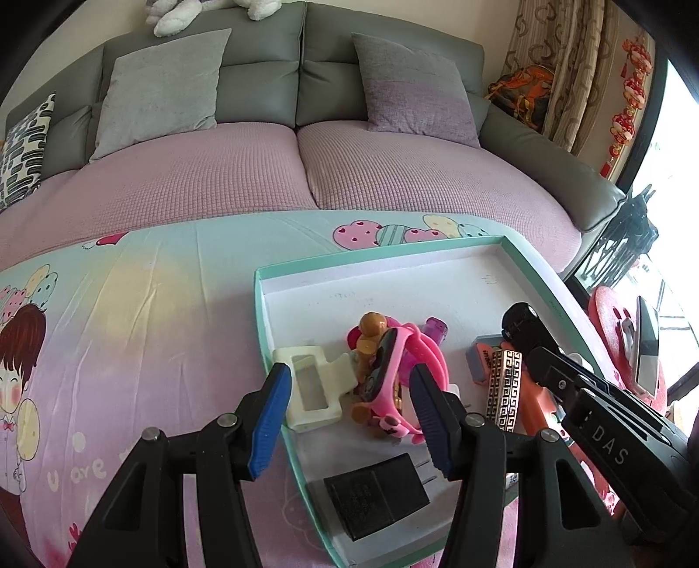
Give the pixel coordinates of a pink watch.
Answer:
(395,380)

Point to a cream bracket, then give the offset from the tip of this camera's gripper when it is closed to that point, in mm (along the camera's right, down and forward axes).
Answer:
(311, 388), offset (-22, 19, 26)

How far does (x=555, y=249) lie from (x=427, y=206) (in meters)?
0.445

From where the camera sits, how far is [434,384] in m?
0.098

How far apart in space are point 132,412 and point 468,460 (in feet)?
0.711

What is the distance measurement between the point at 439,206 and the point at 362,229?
203 millimetres

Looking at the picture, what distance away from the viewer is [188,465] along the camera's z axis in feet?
0.206

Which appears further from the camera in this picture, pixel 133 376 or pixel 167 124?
pixel 167 124

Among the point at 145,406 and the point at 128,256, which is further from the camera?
the point at 128,256

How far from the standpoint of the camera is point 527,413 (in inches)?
6.18

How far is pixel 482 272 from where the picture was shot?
0.922 ft

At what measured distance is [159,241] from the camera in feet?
0.820

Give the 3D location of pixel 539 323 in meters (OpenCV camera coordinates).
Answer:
(0.153, 0.018, 0.175)

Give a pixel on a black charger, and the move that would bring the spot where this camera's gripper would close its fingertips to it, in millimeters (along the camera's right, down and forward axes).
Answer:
[375, 496], offset (15, 72, -13)

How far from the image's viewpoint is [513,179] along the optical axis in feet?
1.893

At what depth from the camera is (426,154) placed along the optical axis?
525 mm

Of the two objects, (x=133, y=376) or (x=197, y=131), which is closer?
(x=133, y=376)

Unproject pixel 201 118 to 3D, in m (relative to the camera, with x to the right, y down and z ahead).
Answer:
(-0.388, -0.482, 0.507)

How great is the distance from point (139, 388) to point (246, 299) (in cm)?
12.2

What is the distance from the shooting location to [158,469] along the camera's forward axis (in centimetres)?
5.1
